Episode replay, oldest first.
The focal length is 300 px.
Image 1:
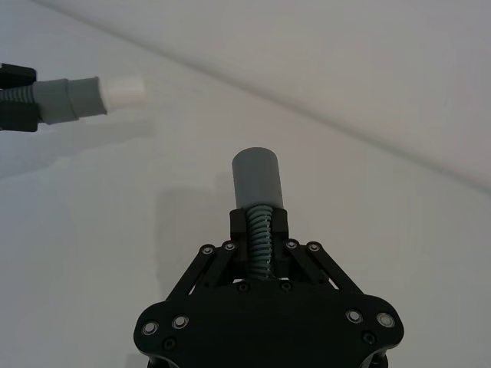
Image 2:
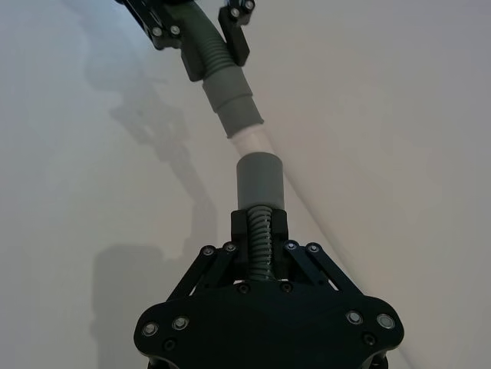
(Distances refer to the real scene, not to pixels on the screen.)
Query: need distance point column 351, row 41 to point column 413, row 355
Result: The vector from point column 351, row 41 to point column 413, row 355 has a length of 400 millimeters.
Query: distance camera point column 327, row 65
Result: From the viewpoint of this photo, point column 327, row 65 is 432 millimeters away.
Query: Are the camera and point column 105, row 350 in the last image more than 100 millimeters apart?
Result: yes
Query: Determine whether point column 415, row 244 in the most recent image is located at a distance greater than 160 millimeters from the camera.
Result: yes
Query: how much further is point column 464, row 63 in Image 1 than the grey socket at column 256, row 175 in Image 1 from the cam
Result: The difference in camera distance, point column 464, row 63 in Image 1 minus the grey socket at column 256, row 175 in Image 1, is 79 millimeters.
